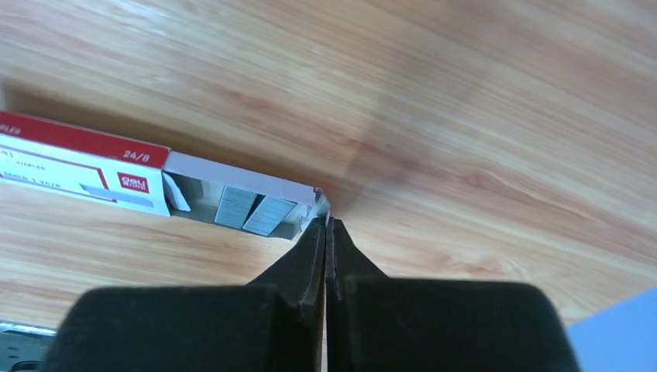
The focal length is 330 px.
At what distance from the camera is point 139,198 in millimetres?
133

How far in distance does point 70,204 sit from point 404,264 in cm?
17.2

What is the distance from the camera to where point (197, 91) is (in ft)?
0.373

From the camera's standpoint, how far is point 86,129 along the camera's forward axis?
0.119m

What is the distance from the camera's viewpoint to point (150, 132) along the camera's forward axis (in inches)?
4.97

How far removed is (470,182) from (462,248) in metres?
0.048

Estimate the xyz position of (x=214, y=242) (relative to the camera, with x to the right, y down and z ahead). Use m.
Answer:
(-0.058, 0.030, 0.174)

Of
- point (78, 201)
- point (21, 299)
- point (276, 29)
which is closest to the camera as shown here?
point (276, 29)

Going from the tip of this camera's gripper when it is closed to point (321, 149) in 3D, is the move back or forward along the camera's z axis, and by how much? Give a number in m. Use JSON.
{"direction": "back", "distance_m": 0.020}

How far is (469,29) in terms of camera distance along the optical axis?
0.097m

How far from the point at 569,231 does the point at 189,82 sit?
0.591ft

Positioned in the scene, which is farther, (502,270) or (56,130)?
(502,270)

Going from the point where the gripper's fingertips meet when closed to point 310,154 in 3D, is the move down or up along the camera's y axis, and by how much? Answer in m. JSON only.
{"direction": "up", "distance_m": 0.030}

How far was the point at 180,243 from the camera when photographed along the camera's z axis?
177 millimetres

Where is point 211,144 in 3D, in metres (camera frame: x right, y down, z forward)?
(-0.044, -0.015, 0.129)

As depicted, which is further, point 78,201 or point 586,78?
point 78,201

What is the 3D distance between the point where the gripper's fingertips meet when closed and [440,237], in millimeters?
66

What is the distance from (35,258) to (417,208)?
0.217m

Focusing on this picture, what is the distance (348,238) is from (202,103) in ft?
0.227

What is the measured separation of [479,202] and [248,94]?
10.8 cm

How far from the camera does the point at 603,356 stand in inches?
8.90

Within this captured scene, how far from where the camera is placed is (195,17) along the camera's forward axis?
0.318 ft

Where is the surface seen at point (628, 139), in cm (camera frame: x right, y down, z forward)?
(11.2, -1.7, 12.1)

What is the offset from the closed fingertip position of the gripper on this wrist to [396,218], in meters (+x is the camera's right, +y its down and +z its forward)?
(0.039, -0.002, 0.007)

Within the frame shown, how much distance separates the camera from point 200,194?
0.137m

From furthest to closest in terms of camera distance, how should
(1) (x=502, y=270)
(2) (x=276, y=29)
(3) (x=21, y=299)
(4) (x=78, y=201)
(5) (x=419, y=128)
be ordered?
(3) (x=21, y=299) → (1) (x=502, y=270) → (4) (x=78, y=201) → (5) (x=419, y=128) → (2) (x=276, y=29)

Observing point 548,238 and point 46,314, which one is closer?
point 548,238
